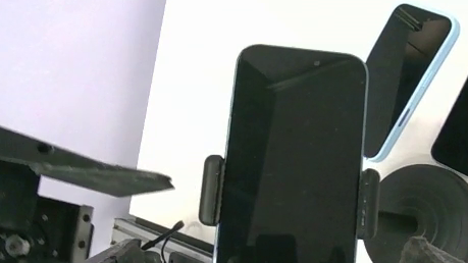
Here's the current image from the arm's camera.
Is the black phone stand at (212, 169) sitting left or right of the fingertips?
left
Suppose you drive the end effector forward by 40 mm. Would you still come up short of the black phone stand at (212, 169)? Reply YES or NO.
YES
